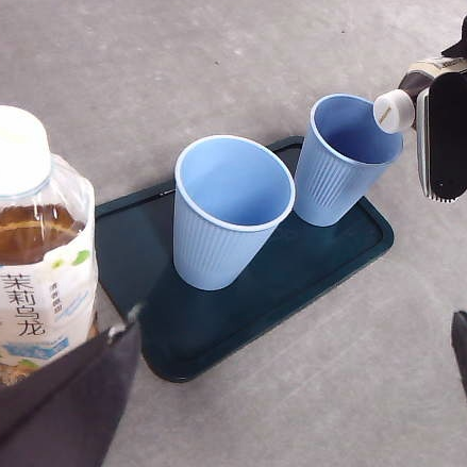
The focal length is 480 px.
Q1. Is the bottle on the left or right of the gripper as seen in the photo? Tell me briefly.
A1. My answer: left.

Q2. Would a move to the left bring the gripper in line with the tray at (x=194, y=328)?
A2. yep

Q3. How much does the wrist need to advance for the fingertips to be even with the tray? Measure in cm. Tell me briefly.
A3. 21.2 centimeters.

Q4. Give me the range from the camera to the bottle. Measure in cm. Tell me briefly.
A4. It's about 19.5 centimeters away.

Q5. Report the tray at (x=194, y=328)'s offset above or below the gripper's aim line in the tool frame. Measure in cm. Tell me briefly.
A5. It's 14.2 centimeters down in the gripper's frame.

